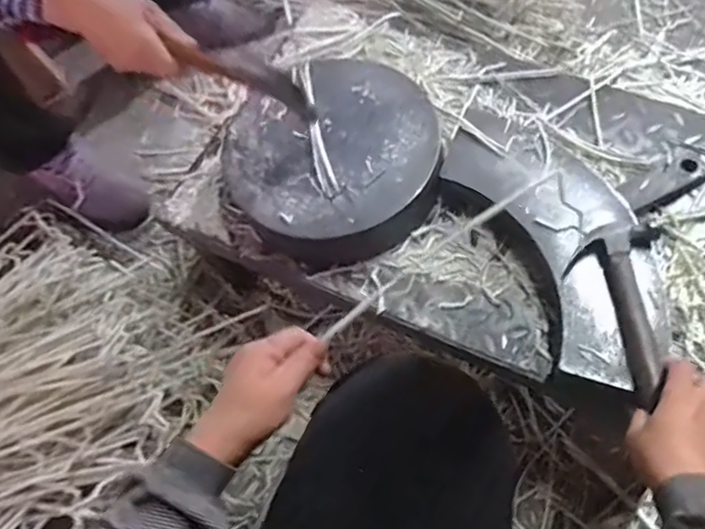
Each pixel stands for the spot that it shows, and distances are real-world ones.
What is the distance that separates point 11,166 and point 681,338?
1.288 metres

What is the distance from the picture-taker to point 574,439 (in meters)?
0.742

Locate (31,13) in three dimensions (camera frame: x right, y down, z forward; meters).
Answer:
(-0.323, -0.257, 0.714)

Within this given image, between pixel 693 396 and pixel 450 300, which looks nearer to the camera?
pixel 693 396

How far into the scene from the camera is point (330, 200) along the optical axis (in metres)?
0.688

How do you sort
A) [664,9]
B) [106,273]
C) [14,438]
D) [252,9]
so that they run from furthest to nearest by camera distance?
[252,9] > [664,9] > [106,273] > [14,438]

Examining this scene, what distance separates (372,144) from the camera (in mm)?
711

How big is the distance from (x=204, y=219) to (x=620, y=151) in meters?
0.527

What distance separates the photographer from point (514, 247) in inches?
26.84

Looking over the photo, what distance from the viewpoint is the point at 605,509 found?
696 millimetres

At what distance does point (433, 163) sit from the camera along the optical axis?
0.683 metres

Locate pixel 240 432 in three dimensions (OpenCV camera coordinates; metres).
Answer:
(-0.084, 0.133, 0.480)

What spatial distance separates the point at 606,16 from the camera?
1053 mm

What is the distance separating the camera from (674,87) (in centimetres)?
94.9

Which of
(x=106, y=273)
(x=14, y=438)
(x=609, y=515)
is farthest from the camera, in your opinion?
(x=106, y=273)

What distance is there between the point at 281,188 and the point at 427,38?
1.073 feet

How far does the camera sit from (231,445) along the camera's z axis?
0.473 m

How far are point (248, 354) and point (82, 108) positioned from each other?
917mm

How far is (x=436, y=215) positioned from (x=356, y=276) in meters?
0.122

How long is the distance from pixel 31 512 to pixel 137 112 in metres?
0.686

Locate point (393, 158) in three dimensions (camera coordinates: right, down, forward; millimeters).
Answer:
(52, -121, 696)

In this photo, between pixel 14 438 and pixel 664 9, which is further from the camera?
pixel 664 9

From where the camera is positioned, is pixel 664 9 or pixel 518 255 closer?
pixel 518 255
